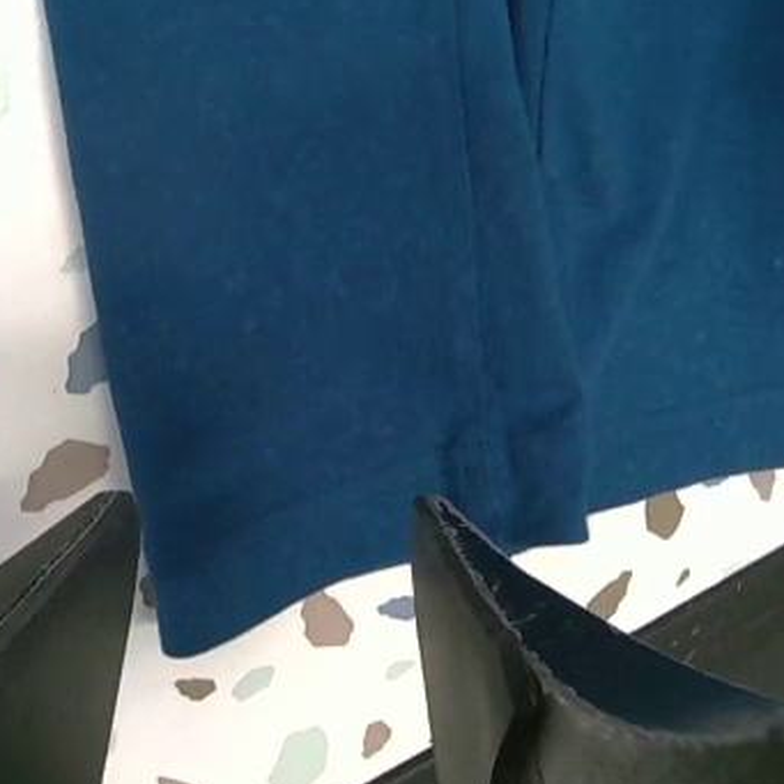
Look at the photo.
### Is the navy t-shirt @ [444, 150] at a distance of less than 7in from the tips of the gripper fingers?
Yes.

